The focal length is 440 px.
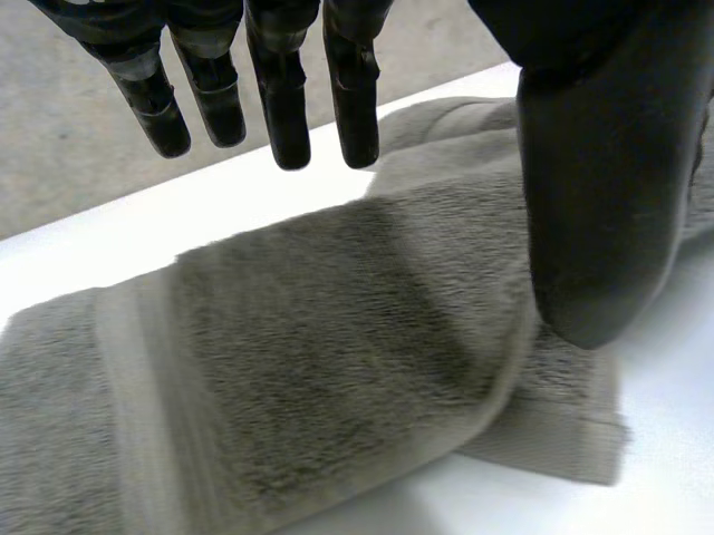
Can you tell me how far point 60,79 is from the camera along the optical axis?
1.829 feet

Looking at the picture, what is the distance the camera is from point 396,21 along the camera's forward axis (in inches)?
29.38

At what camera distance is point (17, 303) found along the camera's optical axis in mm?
405

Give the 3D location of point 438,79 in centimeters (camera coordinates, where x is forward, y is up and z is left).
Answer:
(82.3, 36.2, -15.3)

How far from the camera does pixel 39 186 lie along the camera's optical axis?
1.907 feet

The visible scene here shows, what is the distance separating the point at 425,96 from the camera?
783mm

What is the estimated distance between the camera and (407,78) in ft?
2.594

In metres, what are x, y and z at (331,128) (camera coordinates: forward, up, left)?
(0.698, 0.228, 0.042)

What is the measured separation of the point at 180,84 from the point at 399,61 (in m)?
0.377

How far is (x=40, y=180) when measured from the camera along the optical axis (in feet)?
1.902

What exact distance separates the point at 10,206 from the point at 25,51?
0.640ft

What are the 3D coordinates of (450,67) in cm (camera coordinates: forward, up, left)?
(82.5, 38.7, -17.4)

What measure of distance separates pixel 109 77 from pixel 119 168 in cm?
12.0

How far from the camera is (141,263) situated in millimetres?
433

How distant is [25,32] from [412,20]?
1.866ft

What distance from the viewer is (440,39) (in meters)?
0.796
